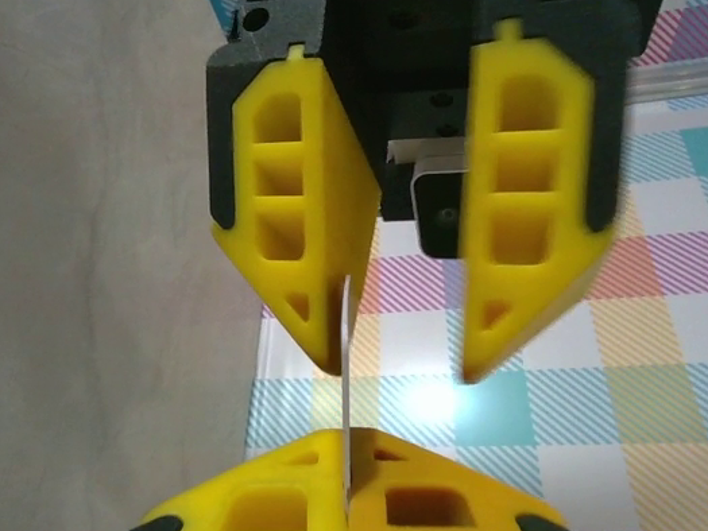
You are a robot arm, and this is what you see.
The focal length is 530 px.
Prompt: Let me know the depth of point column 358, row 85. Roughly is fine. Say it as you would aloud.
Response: One hundred twenty-six millimetres.

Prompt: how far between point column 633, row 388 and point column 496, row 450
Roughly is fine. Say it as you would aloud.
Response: One hundred seventy-one millimetres.

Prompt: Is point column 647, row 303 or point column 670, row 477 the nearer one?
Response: Point column 670, row 477.

